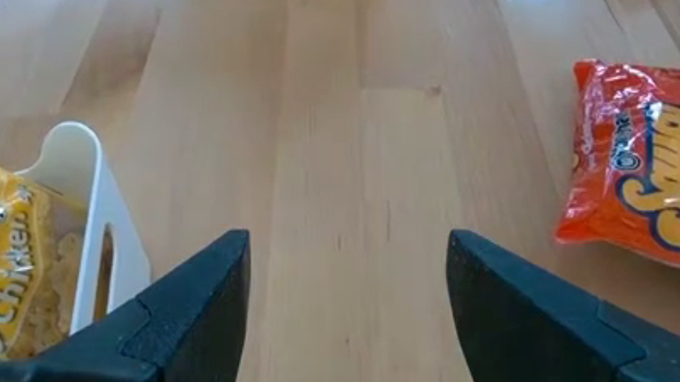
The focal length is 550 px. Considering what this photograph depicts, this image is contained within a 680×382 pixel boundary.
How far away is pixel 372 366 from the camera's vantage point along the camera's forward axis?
23.1cm

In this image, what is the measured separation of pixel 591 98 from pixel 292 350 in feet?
0.614

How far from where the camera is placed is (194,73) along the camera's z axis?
13.35 inches

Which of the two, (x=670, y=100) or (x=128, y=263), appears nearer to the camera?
(x=128, y=263)

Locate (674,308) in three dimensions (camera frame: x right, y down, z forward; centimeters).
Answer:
(13.8, 4.8, 24.0)

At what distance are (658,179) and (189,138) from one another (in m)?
0.229

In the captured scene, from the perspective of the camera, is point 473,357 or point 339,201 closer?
point 473,357

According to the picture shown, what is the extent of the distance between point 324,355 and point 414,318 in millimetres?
42

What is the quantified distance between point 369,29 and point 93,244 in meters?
0.237

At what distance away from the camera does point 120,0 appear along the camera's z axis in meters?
0.390

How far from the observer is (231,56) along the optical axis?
13.63 inches

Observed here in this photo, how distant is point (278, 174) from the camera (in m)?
0.289

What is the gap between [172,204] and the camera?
0.922 ft

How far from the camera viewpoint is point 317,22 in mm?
361

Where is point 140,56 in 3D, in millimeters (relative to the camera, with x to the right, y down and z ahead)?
(-134, -90, 351)

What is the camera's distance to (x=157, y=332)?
6.5 centimetres

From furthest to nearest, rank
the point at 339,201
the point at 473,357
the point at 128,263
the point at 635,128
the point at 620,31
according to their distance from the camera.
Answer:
the point at 620,31
the point at 339,201
the point at 635,128
the point at 128,263
the point at 473,357

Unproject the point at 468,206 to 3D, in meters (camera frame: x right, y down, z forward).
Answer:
(0.062, 0.007, 0.273)

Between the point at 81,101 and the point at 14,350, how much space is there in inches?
7.66

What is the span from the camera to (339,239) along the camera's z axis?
265 millimetres

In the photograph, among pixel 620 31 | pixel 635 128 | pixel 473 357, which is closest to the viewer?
pixel 473 357

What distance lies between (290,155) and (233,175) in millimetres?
33
